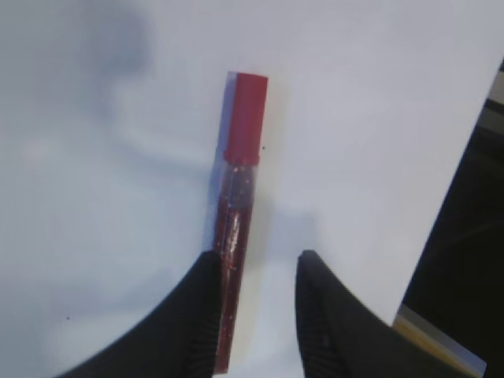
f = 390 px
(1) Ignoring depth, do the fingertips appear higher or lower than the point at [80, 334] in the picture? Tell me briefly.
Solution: The fingertips are higher in the picture.
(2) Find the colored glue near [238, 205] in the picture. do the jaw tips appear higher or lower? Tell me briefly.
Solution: In the picture, the jaw tips appear lower than the colored glue near [238, 205].
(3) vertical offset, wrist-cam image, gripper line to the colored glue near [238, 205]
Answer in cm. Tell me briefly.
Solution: 1.0 centimeters up in the wrist view.
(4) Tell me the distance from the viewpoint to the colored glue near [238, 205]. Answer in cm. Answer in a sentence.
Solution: Its depth is about 14.7 centimeters.
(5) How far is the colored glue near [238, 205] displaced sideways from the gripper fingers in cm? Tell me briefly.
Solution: Best guess: 0.8 centimeters left.
